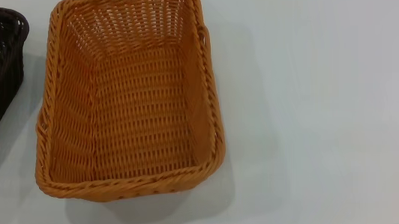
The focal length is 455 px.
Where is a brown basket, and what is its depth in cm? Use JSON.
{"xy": [129, 95], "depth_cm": 58.8}
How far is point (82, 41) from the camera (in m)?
0.61
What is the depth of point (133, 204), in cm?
51.6
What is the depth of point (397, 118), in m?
0.52
